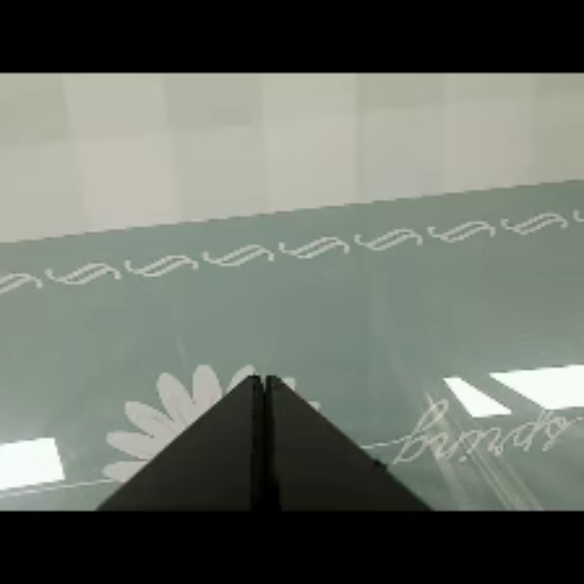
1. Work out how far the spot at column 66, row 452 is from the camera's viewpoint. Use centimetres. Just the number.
31.5
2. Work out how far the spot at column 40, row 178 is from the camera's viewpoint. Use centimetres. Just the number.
26.0
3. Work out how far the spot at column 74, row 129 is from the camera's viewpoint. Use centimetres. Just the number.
25.4
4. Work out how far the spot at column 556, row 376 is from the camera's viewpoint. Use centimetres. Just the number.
33.2
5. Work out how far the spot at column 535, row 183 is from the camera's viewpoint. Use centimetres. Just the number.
28.9
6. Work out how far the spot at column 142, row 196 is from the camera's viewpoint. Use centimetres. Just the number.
26.9
